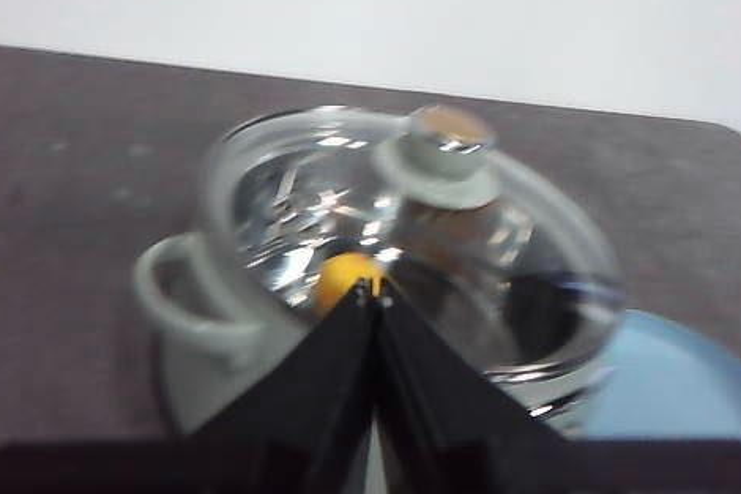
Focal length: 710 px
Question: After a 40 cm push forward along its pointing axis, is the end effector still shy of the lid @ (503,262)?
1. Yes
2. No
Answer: 2

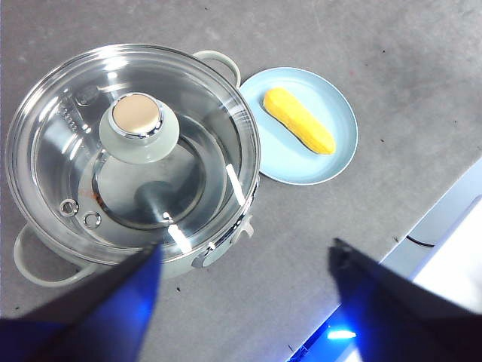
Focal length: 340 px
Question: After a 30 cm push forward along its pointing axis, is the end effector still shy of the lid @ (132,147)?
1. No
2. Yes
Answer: 1

